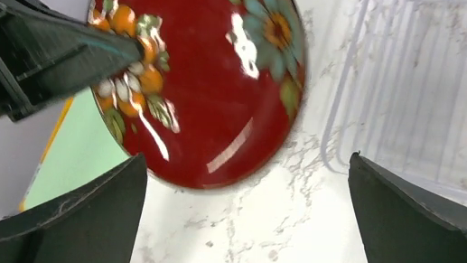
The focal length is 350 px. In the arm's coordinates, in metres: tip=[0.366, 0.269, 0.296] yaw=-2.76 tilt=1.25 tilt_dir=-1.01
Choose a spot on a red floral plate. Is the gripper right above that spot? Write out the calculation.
Red floral plate: at (209, 105)
Going straight down, the gripper lands at: (371, 210)
Offset right in the image ≈ -0.052 m
Offset up in the image ≈ 0.051 m
Image right, in the arm's axes = (cos(yaw), sin(yaw)) = (cos(-2.76), sin(-2.76)) = (-0.928, -0.372)
Image up, in the arm's axes = (-sin(yaw), cos(yaw)) = (0.372, -0.928)
Move = offset right × image right + offset up × image up = -0.052 × (-0.928, -0.372) + 0.051 × (0.372, -0.928) = (0.067, -0.028) m
Target = tip + move = (0.366, 0.269) + (0.067, -0.028) = (0.433, 0.241) m
Distance to move = √(0.067² + (-0.028)²) = 0.073 m
Lined up (within 0.02 m)? 0.073 ≥ 0.02, so no
